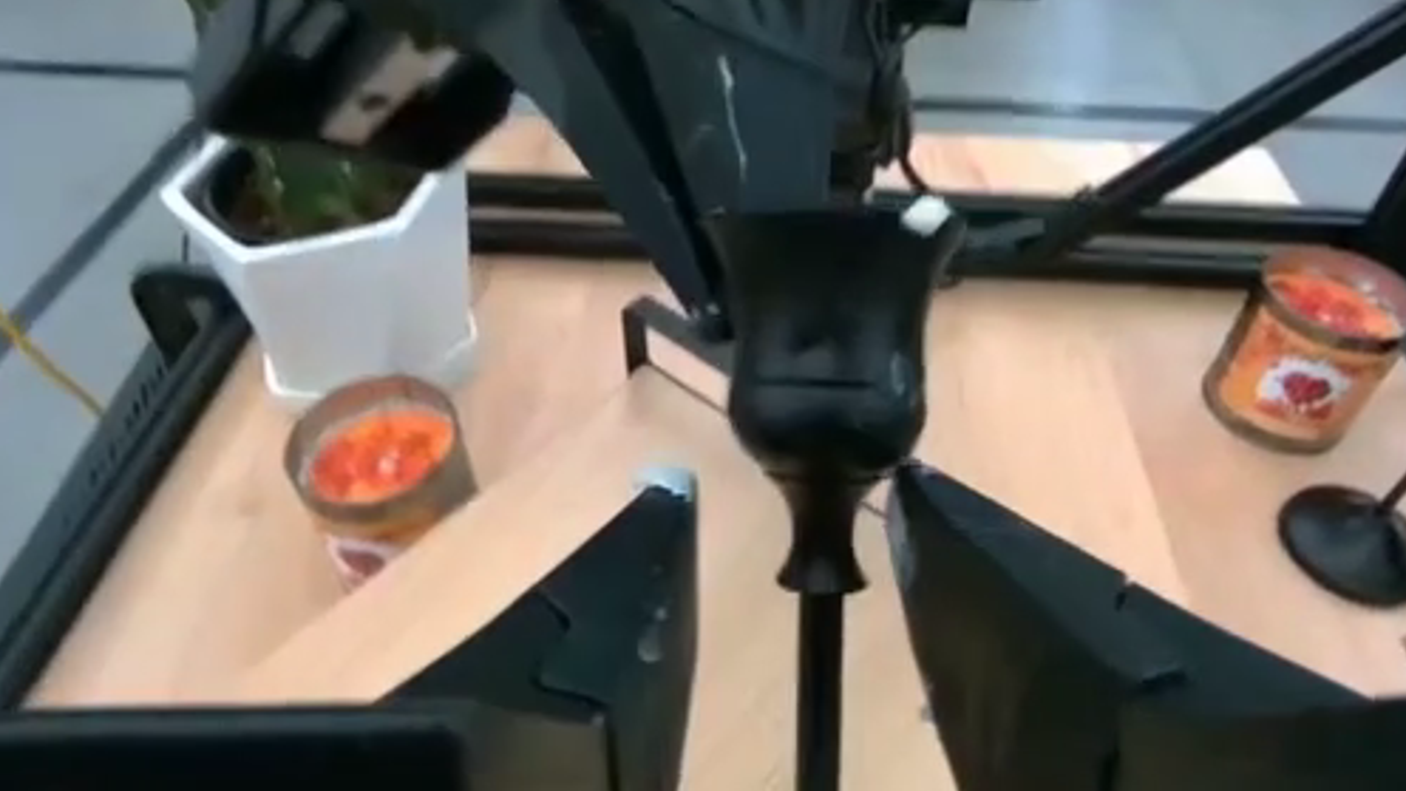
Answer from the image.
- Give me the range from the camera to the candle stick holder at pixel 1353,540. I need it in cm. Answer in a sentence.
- The camera sees the candle stick holder at pixel 1353,540 at a depth of 45.6 centimetres.
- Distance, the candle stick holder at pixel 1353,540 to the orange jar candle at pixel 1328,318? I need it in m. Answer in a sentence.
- A straight line from the candle stick holder at pixel 1353,540 to the orange jar candle at pixel 1328,318 would be 0.112 metres long.
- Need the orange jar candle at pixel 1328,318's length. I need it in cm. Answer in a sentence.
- Measured along its longest side, the orange jar candle at pixel 1328,318 is about 11.4 centimetres.
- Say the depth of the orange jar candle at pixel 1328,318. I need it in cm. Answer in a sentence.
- Seen from the camera, the orange jar candle at pixel 1328,318 lies at a depth of 46.6 centimetres.
